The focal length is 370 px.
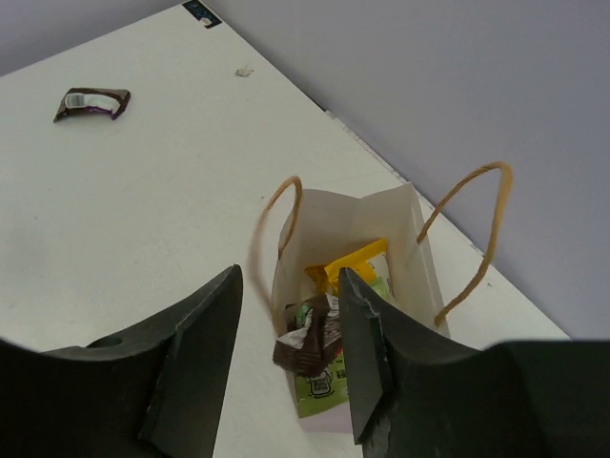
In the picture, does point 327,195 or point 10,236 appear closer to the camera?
point 327,195

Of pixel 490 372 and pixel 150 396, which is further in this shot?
pixel 150 396

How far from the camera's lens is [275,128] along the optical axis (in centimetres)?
57.5

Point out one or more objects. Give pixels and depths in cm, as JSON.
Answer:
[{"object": "brown bar", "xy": [310, 348], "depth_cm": 19.6}]

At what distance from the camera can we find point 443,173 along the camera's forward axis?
1.502ft

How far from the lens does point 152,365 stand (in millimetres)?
64

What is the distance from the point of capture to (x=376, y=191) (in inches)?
20.08

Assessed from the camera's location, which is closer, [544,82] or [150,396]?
[150,396]

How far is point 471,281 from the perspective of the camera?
429 millimetres

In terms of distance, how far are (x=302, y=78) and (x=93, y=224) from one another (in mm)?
388

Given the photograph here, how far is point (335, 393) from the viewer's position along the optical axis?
20.0cm

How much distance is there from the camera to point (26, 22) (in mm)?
660

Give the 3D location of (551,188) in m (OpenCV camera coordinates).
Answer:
(0.229, -0.043, 0.344)

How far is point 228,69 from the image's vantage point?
647mm

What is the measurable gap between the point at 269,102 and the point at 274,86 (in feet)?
0.127

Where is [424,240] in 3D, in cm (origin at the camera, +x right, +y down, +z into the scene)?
(8.0, 0.4, 25.0)

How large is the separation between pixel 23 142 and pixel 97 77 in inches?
6.60

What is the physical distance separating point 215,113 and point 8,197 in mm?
321
